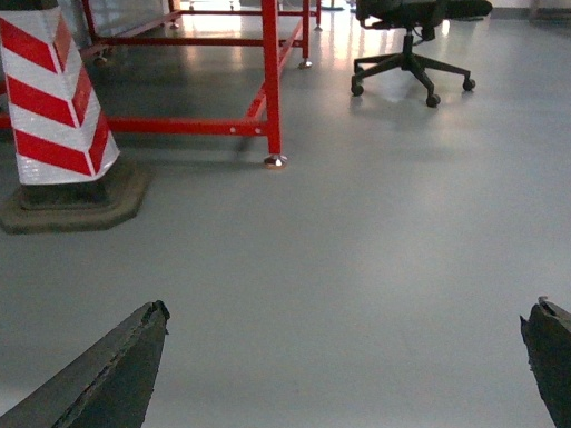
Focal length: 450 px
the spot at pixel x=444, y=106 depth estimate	6.8 feet.
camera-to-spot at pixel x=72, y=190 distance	4.0 feet.
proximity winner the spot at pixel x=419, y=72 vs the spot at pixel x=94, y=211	The spot at pixel x=94, y=211.
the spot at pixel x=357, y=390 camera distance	2.5 feet.
